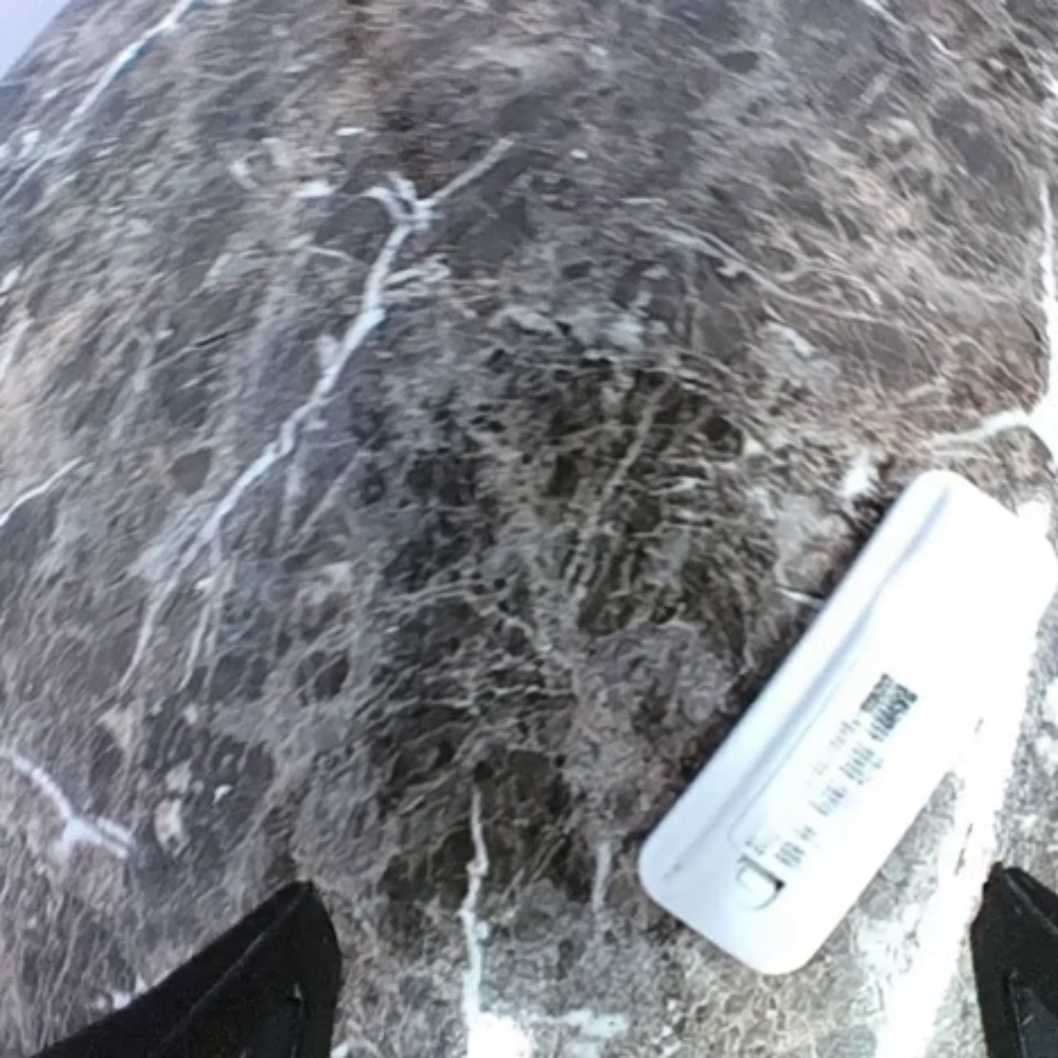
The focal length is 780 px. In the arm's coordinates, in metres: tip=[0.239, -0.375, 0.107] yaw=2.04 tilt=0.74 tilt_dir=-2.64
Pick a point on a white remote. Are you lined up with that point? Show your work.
White remote: at (772, 844)
Spot straight below the gripper: (667, 863)
Error right in the image: about 0.025 m
Error up in the image: about 0.004 m
Image right, in the arm's axes = (cos(yaw), sin(yaw)) = (cos(2.04), sin(2.04)) = (-0.452, 0.892)
Image up, in the arm's axes = (-sin(yaw), cos(yaw)) = (-0.892, -0.452)
Move = error right * image right + error up * image up = 0.025 * (-0.452, 0.892) + 0.004 * (-0.892, -0.452) = (-0.015, 0.020) m
Target = tip + move = (0.239, -0.375) + (-0.015, 0.020) = (0.224, -0.355) m
Distance to move = sqrt((-0.015)^2 + 0.020^2) = 0.025 m
Lined up (within 0.02 m)? 0.025 >= 0.02, so no
